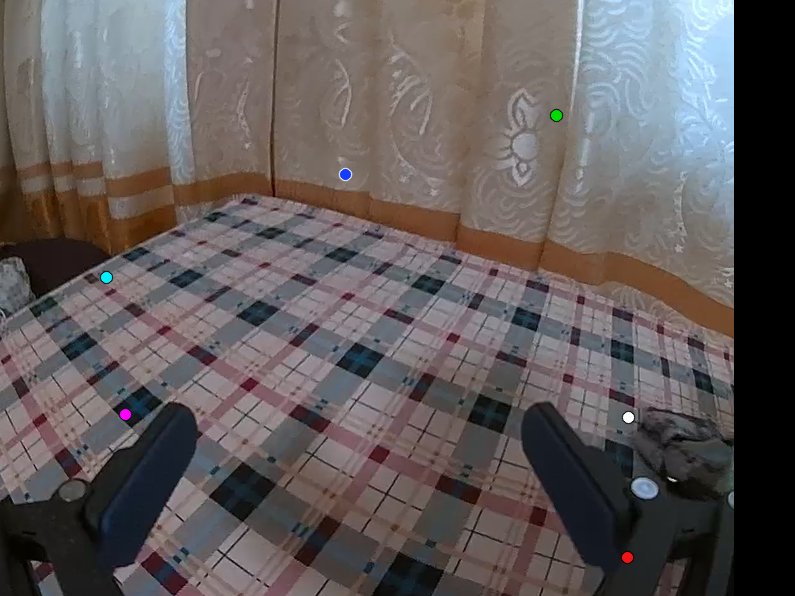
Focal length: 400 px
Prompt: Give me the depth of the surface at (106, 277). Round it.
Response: Approximately 29 cm.

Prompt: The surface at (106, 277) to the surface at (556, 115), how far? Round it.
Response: Approximately 40 cm.

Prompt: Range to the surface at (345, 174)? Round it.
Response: Approximately 40 cm.

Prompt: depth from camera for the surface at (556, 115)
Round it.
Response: Approximately 26 cm.

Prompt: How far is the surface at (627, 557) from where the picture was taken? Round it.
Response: Approximately 5 cm.

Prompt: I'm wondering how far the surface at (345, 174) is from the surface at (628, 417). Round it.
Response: Approximately 34 cm.

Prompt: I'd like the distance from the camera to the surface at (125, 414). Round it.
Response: Approximately 18 cm.

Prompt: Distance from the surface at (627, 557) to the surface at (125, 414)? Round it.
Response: Approximately 22 cm.

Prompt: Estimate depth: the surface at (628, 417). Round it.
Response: Approximately 20 cm.

